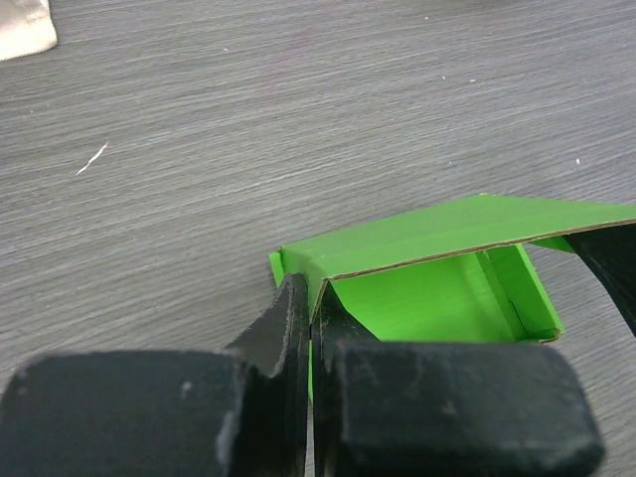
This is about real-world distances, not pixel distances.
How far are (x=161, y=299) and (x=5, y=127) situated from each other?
0.140 meters

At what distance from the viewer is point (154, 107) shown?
0.239 m

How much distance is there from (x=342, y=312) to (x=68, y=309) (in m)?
0.157

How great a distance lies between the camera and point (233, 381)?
0.033 m

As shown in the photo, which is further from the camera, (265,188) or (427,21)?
(427,21)

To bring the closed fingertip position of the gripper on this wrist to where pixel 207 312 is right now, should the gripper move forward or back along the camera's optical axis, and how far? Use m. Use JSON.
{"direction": "forward", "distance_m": 0.050}

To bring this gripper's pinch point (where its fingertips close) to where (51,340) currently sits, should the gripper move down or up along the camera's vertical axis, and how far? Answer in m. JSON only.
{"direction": "down", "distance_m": 0.030}

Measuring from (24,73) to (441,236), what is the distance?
10.53 inches

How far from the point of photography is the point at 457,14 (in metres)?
0.300

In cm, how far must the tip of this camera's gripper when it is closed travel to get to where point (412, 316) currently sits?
8.8

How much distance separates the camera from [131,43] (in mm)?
254

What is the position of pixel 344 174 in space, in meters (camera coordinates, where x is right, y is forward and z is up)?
(0.015, 0.238, 0.040)

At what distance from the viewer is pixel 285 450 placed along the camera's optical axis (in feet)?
0.207

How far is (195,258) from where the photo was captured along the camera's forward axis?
0.685 ft

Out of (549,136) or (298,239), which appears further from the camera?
(549,136)

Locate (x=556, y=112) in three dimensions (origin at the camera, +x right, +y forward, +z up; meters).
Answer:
(0.170, 0.276, 0.091)

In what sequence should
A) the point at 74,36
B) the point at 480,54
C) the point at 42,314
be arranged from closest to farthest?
1. the point at 42,314
2. the point at 74,36
3. the point at 480,54

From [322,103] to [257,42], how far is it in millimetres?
66

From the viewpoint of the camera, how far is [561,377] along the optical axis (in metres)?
0.033

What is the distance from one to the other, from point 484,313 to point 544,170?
0.110 meters

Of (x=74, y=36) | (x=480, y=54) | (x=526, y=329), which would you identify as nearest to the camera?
(x=526, y=329)

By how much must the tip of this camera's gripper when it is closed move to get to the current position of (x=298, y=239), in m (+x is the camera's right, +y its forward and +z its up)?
(-0.008, 0.070, 0.019)

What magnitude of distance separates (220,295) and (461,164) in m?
0.170

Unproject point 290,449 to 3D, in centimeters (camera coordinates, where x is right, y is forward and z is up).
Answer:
(-0.5, 6.7, -3.6)

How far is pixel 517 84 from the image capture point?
281mm

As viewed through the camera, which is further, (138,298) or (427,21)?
(427,21)

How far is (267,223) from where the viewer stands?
0.724ft
